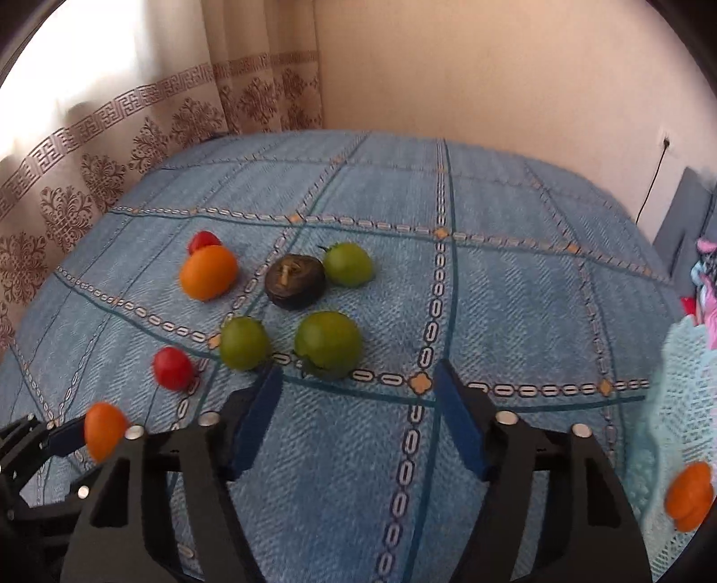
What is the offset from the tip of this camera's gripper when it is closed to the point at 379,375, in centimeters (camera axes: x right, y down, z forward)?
(1.2, 0.6, 1.2)

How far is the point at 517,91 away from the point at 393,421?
1095 millimetres

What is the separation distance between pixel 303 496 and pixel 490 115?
1.125 meters

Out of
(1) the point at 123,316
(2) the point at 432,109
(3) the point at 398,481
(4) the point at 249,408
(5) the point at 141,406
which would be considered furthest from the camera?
(2) the point at 432,109

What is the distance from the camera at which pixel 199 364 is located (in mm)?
146

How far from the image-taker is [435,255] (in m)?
0.195

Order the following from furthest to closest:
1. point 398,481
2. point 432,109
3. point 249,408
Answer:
point 432,109 → point 398,481 → point 249,408

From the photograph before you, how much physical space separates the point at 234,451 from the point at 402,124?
3.664 ft

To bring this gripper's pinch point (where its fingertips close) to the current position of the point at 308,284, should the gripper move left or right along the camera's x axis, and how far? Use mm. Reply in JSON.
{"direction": "left", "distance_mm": 29}

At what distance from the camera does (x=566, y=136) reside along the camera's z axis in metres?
0.682

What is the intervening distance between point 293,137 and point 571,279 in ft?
1.407

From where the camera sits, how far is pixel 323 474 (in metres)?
0.108

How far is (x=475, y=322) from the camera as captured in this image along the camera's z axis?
0.513ft

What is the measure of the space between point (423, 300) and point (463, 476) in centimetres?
10.7

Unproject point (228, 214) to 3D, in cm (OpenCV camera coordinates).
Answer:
(-12.5, -7.9, 24.4)

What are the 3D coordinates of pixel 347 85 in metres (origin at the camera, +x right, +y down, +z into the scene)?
(-0.029, -0.799, 0.833)

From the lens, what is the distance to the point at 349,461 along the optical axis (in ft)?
0.368

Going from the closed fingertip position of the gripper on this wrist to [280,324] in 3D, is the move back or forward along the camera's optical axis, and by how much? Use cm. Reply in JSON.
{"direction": "forward", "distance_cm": 3.5}

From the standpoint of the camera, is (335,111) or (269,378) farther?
(335,111)

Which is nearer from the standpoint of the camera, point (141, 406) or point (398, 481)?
point (398, 481)

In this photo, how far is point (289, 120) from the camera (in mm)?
877

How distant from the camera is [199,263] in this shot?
16.3cm

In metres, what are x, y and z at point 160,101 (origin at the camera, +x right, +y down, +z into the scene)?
(-0.411, -0.408, 0.360)

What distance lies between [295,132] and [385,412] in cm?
46.8

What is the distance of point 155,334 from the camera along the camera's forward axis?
0.520 ft

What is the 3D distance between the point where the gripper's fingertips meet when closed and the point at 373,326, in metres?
0.037
